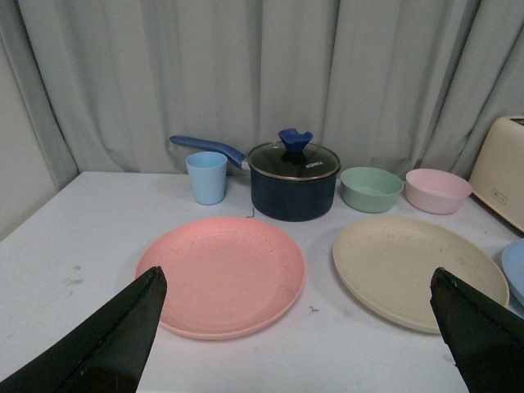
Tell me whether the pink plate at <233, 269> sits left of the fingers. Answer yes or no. Yes.
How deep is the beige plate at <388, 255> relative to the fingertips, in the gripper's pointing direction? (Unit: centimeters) Approx. 31.1 cm.
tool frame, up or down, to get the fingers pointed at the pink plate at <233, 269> Down.
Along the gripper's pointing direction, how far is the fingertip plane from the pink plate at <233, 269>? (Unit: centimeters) Approx. 27.9 cm.
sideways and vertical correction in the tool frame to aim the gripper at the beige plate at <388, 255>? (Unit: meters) Right 0.185 m / down 0.251 m.
